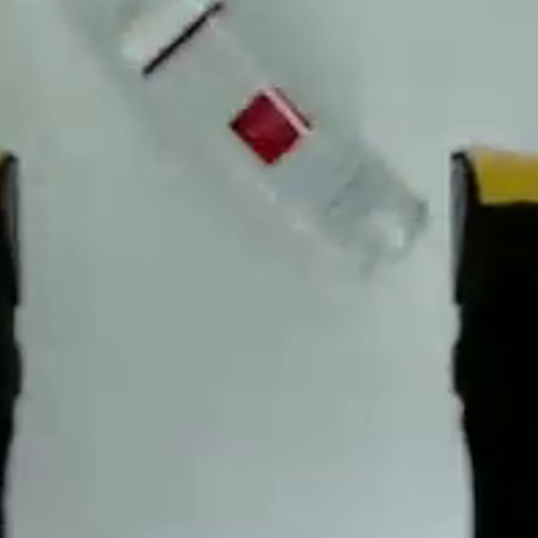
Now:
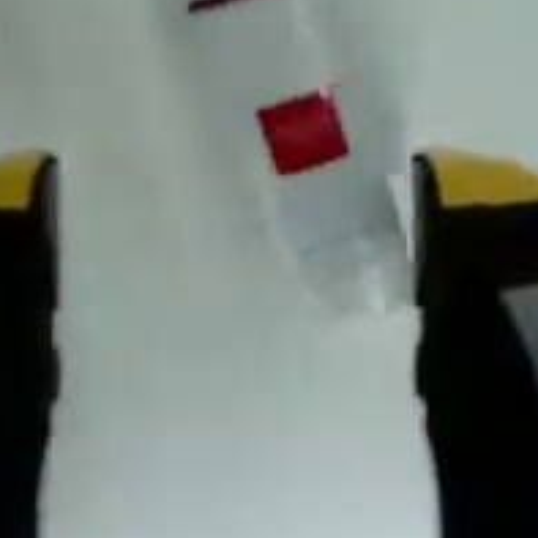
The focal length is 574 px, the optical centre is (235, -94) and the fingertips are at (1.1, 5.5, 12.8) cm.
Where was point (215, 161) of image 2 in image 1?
[194, 181]
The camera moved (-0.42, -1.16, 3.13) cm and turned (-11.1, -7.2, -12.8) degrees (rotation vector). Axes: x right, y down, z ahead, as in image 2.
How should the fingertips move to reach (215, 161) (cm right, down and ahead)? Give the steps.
Match in image 1: (194, 181)
Lens distortion: too large to triangulate
Depth by eye ≈ 12.8 cm
Right of the camera ≈ -0.5 cm
Down from the camera ≈ 6.1 cm
From the fingertips = (right, down, depth) - fingertips = (-0.5, 6.1, 12.8) - (1.1, 5.5, 12.8) = (-1.6, 0.6, 0.0) cm
Would the fingertips close on that exact spot? yes
